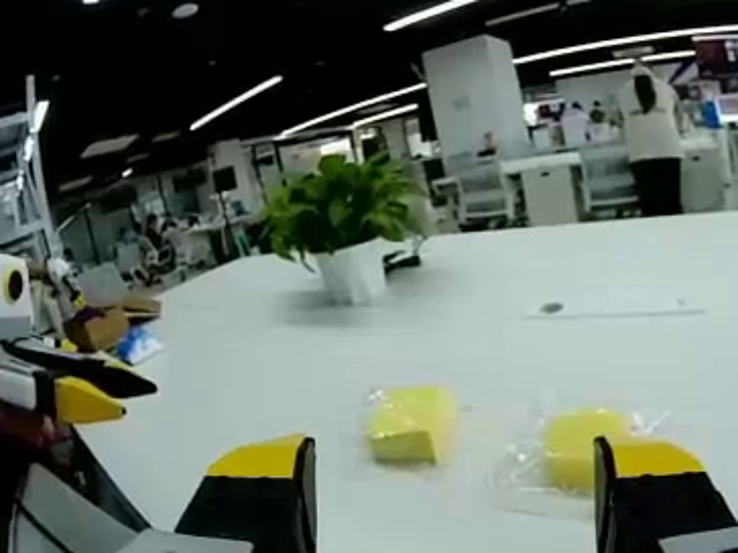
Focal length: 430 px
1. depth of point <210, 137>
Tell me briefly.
Approximately 5.94 m.
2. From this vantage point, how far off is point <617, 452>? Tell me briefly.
About 0.09 m from the camera.
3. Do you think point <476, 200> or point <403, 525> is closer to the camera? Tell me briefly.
Point <403, 525>, by the look of it.
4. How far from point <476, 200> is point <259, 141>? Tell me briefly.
3.71 m
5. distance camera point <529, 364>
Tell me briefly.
Close to 0.52 m.
